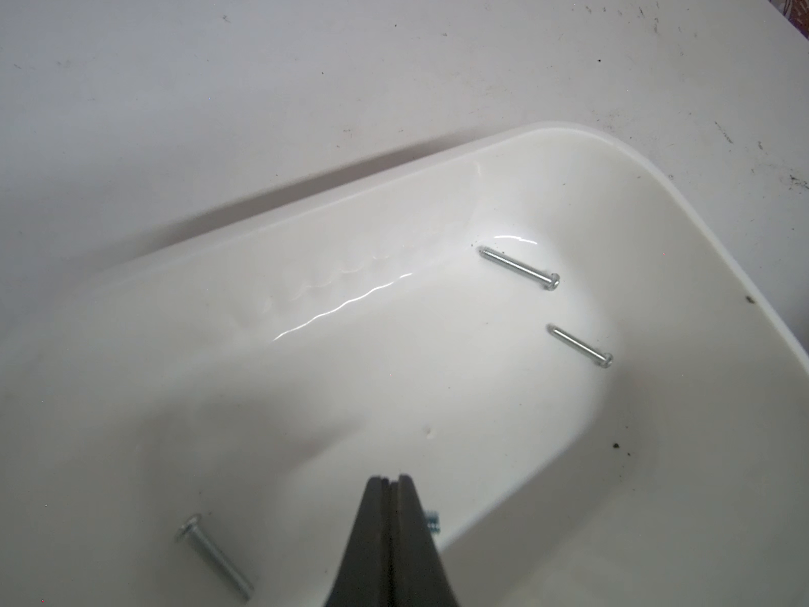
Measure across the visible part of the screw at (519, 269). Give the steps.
Physical size ≈ 4.5 cm
Opposite edges: (480, 254), (557, 284)
Size in the image = √((557 - 480)² + (284 - 254)²) = 83 px
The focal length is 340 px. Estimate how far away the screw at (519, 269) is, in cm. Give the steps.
Depth = focal length × physical size / size in the image = 340 × 4.5 / 83 = 18.4 cm
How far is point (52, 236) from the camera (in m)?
0.156
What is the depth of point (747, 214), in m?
0.250
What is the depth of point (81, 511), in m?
0.118
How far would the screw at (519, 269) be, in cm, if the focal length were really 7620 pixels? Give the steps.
Depth = focal length × physical size / size in the image = 7620 × 4.5 / 83 = 413.1 cm
